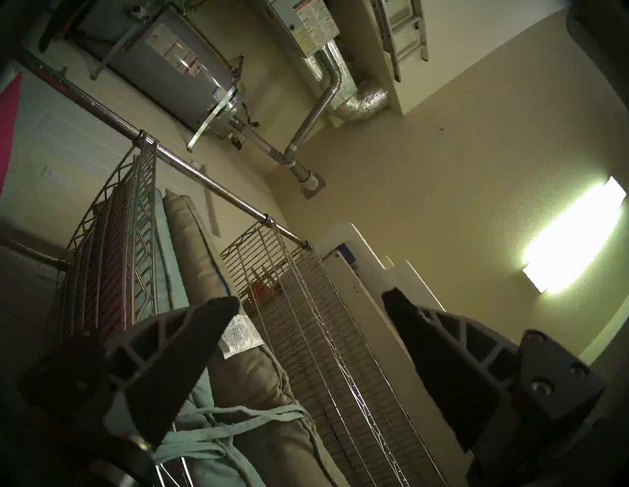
closer one (point x=361, y=183, point x=232, y=72) = point x=232, y=72
viewer distance to point x=280, y=76 = 2.39 meters
depth reading for point x=449, y=176 = 2.04 meters
point x=247, y=324 camera distance = 0.33 meters
point x=494, y=39 vs point x=344, y=303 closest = point x=344, y=303
